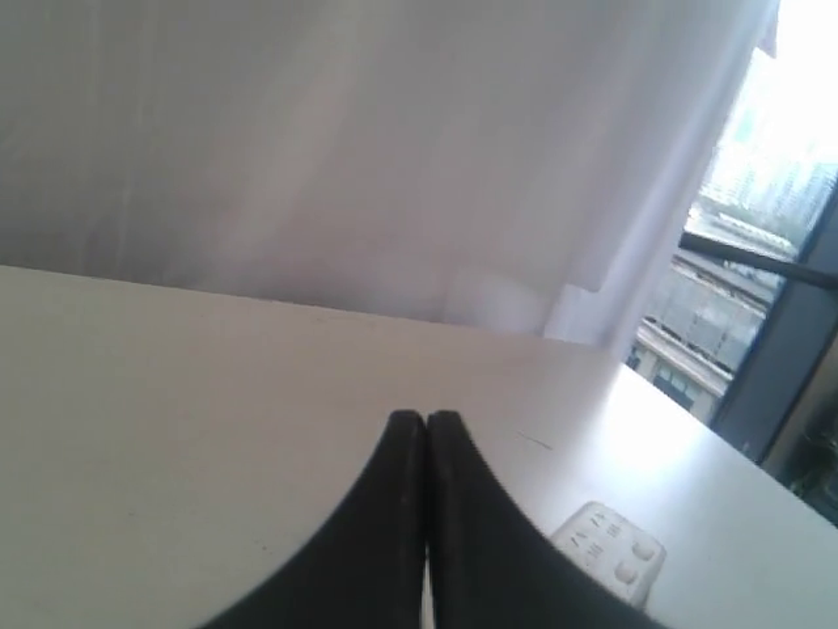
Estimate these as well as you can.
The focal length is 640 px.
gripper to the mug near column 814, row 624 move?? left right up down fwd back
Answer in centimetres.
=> I don't see any mug in this image.
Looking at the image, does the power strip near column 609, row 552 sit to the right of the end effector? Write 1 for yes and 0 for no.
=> 1
